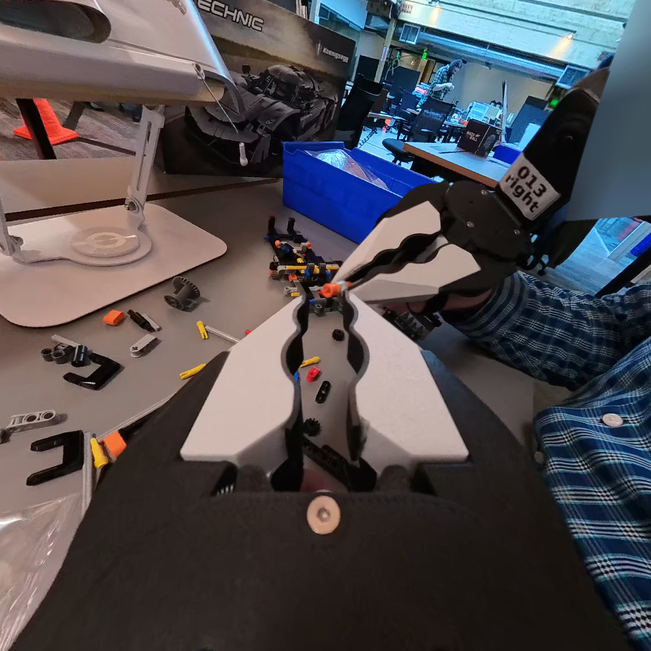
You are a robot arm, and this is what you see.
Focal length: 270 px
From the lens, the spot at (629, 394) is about 8.9 in away.
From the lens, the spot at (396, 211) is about 7.4 in away.
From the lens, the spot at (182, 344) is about 9.7 in away.
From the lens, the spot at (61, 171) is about 16.3 in away.
